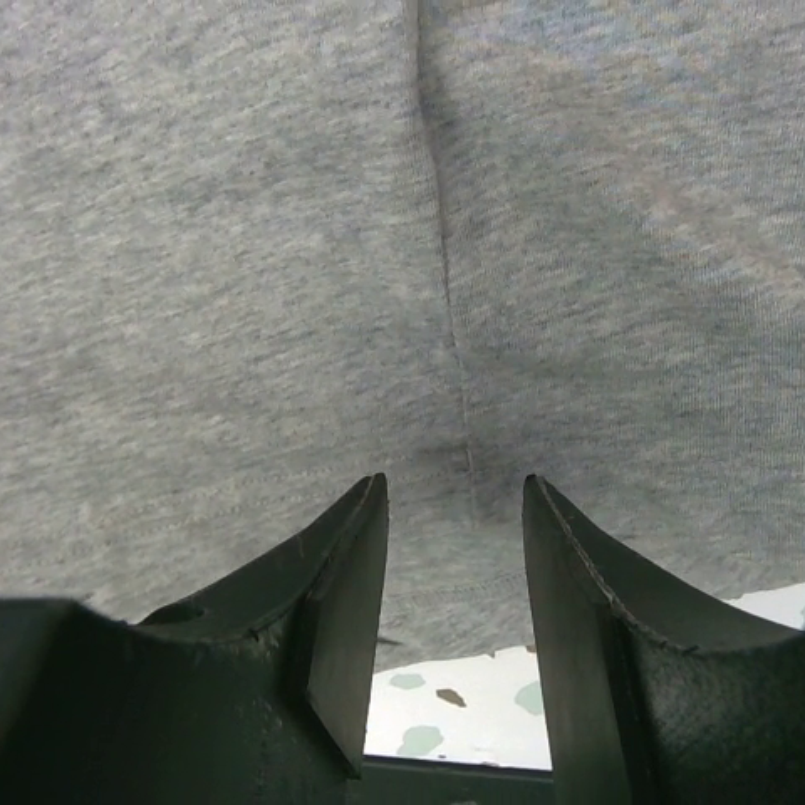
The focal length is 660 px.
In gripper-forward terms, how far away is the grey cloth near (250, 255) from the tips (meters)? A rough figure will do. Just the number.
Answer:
0.05
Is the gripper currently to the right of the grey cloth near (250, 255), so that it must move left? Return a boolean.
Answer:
True
